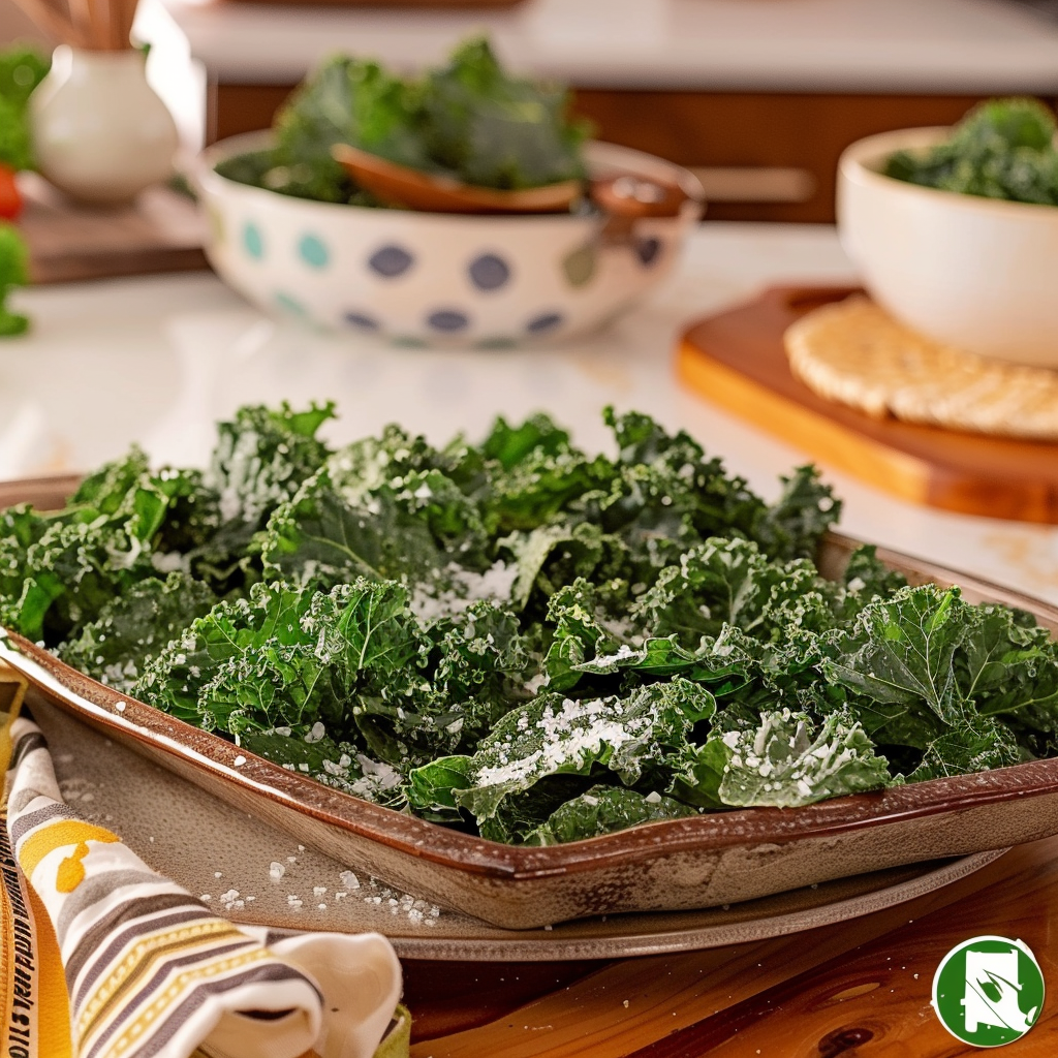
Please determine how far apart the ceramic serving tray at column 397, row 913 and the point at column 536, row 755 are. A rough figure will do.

69 mm

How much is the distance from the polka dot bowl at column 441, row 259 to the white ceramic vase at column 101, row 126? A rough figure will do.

260 mm

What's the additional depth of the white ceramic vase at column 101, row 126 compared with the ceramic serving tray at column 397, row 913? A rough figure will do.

593 mm

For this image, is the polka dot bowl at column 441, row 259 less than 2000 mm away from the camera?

yep

